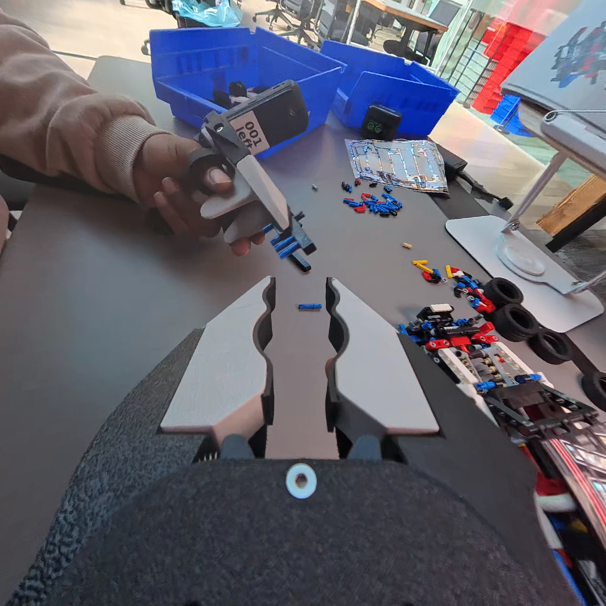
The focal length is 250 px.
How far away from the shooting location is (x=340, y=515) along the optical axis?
0.148ft

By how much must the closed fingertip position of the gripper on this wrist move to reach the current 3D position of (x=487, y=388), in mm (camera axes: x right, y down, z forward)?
(146, 82, 49)

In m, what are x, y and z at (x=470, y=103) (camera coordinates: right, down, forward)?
(2.723, -3.237, 4.135)

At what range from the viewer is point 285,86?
242mm

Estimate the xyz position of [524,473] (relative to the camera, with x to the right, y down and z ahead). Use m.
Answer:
(0.146, 0.112, 0.168)

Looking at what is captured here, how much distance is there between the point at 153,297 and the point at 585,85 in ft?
1.73

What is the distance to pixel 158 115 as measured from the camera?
0.43m

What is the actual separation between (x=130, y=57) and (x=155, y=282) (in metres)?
3.29

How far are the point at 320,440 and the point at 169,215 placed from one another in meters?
0.24

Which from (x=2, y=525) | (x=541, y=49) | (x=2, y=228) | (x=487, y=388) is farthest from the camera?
(x=541, y=49)

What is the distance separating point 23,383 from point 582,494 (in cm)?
36.2

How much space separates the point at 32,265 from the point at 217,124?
210mm

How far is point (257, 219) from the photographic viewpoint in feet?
0.72

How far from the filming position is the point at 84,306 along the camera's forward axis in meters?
0.22

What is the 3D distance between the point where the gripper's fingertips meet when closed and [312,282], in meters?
0.14

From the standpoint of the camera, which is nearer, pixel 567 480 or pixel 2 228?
pixel 567 480

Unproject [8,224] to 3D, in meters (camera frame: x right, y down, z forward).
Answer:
(-0.302, -0.081, 0.261)

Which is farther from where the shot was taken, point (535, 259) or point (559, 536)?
point (535, 259)

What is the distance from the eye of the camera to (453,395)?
2.79 inches

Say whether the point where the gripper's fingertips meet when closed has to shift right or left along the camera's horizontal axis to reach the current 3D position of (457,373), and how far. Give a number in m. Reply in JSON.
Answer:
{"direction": "right", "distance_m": 0.133}

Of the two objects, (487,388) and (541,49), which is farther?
(541,49)

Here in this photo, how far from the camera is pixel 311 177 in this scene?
0.43m

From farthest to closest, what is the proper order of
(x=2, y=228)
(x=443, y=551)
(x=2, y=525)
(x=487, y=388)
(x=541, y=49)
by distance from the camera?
(x=541, y=49) > (x=2, y=228) > (x=487, y=388) > (x=2, y=525) > (x=443, y=551)

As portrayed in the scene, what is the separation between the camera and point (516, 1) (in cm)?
333.2

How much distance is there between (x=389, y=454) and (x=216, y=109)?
46.2cm

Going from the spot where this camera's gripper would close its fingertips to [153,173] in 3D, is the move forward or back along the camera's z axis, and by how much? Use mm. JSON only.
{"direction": "forward", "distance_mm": 103}

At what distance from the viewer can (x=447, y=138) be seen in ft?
9.68
